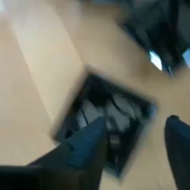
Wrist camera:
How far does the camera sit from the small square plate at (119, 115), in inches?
6.2in
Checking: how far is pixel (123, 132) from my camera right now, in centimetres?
15.7cm
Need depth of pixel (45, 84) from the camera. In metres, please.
0.186m
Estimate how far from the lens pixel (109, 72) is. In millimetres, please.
171mm
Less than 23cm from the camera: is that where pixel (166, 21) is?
Yep
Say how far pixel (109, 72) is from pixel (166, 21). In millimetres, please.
59mm
